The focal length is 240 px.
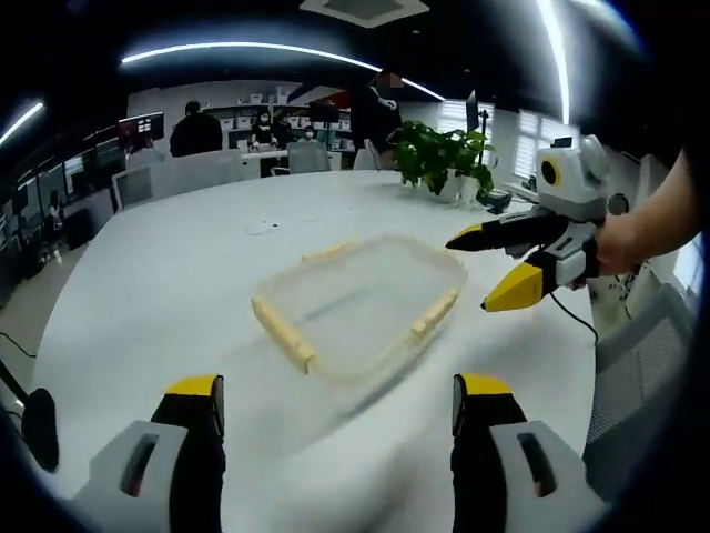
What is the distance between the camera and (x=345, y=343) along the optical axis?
0.211 m

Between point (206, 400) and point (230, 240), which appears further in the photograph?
point (230, 240)

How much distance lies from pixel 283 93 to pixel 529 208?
5.927 m

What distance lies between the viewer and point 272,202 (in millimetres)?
603

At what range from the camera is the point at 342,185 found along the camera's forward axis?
2.745 ft

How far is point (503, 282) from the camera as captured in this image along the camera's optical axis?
0.138 meters

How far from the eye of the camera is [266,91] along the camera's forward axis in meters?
4.243

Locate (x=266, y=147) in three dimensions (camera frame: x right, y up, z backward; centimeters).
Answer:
(-155.8, 225.3, -379.0)

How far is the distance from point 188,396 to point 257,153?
131.02 inches

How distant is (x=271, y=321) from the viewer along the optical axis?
0.431 feet

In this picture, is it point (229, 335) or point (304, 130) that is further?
point (304, 130)

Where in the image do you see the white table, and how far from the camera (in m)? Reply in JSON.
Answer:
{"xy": [155, 311], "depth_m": 0.211}

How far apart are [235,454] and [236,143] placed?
5.718m

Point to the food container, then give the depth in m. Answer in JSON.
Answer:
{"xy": [357, 302], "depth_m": 0.266}

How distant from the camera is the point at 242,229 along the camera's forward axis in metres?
0.431

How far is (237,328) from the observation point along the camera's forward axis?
0.699 feet

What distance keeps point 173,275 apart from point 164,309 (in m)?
0.079

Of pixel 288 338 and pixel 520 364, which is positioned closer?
pixel 288 338

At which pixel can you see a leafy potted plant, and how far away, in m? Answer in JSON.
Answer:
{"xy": [444, 156], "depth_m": 0.622}

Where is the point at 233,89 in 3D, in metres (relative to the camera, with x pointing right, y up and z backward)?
(-2.667, 4.076, -3.711)
